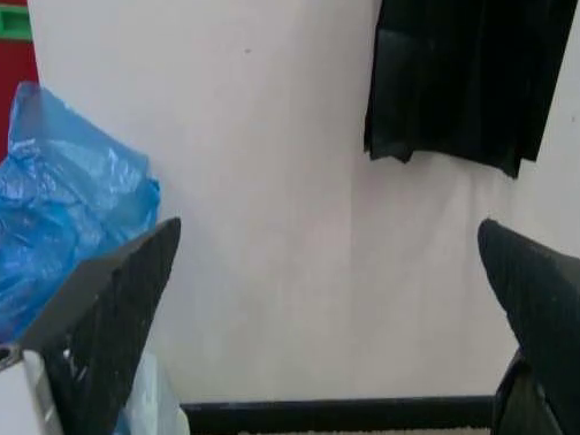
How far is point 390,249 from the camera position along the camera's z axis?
59.7cm

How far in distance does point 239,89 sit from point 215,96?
0.035 m

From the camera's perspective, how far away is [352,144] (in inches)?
21.70

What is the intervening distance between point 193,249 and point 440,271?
0.404 meters

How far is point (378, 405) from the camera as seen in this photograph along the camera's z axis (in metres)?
0.709

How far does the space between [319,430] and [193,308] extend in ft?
1.034

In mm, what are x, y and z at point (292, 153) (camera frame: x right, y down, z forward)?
(5, -70, 550)

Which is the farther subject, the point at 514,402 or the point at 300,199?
the point at 300,199

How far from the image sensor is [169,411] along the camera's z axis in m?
0.632

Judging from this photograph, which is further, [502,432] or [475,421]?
[475,421]

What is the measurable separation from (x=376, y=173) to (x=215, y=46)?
268 millimetres

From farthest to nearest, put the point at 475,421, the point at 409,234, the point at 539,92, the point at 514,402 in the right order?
the point at 475,421, the point at 409,234, the point at 539,92, the point at 514,402

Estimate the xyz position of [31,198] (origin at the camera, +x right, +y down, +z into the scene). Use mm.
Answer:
(-282, -15, 411)

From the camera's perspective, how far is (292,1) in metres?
0.501

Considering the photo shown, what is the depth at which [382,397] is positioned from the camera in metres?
0.686

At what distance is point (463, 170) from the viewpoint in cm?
56.9

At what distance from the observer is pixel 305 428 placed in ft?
2.363

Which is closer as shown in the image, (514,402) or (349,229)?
(514,402)

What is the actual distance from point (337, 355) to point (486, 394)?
0.307 m

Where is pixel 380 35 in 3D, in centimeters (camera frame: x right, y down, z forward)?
(11.2, -16.8, 45.8)

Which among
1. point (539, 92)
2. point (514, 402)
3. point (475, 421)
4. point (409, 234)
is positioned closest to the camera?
point (514, 402)

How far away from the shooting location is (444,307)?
634mm

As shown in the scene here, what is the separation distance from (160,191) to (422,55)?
1.290 ft
